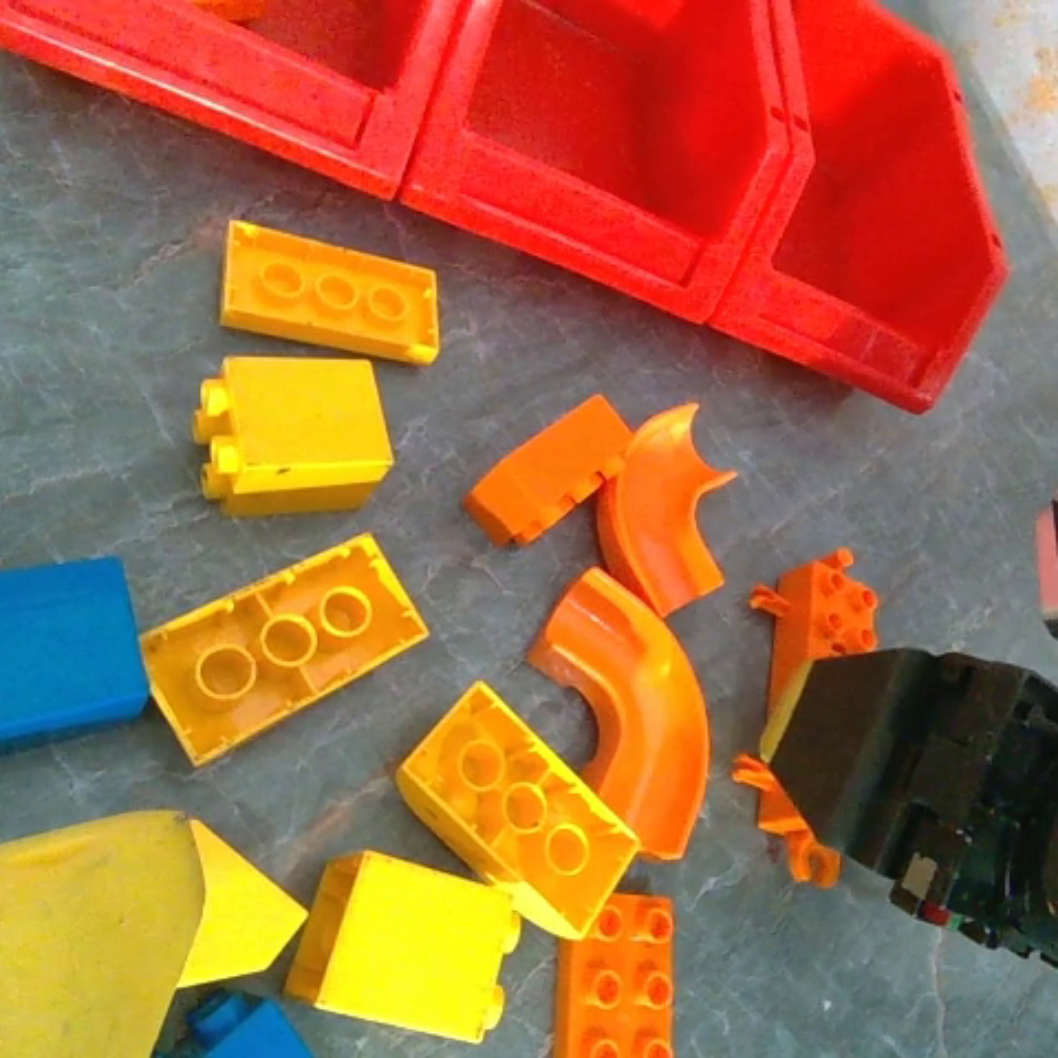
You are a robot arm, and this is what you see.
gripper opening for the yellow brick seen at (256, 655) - 3 centimetres
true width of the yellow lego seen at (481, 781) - 3 centimetres
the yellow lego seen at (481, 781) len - 6 centimetres
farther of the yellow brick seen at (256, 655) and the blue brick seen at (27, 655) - The yellow brick
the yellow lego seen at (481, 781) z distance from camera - 22 centimetres
